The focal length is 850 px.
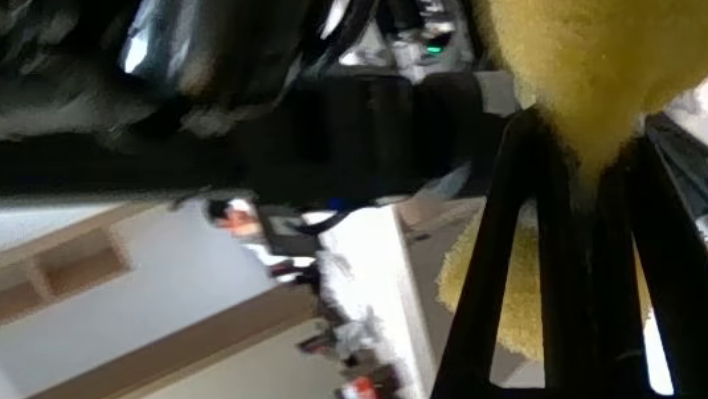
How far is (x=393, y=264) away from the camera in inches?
63.06

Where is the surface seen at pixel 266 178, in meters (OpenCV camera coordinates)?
(-0.043, -0.011, 0.452)

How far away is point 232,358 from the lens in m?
3.985

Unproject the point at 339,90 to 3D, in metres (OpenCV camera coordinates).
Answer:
(-0.007, -0.060, 0.482)

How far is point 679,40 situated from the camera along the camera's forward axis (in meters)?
0.100

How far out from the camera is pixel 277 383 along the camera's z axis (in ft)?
13.407

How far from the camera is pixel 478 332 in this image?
0.091 m

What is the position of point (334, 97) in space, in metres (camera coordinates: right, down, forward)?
(-0.010, -0.056, 0.480)

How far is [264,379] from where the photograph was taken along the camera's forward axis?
4057 mm

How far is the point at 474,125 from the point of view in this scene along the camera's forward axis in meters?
0.531

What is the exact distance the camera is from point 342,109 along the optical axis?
48.1 cm

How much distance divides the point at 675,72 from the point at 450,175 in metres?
0.429

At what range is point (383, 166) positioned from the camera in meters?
0.492

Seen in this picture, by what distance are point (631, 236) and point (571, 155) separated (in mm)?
13
